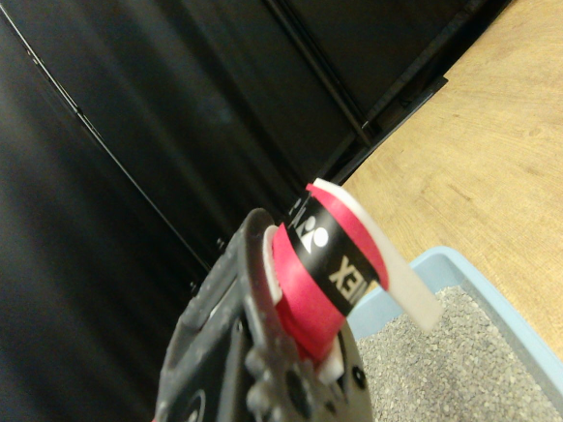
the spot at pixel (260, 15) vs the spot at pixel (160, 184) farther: The spot at pixel (160, 184).
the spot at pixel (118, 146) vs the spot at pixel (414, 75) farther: The spot at pixel (118, 146).
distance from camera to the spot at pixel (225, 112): 21.8 in.
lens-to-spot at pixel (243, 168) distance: 23.3 in.
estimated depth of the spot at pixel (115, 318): 22.6 in.
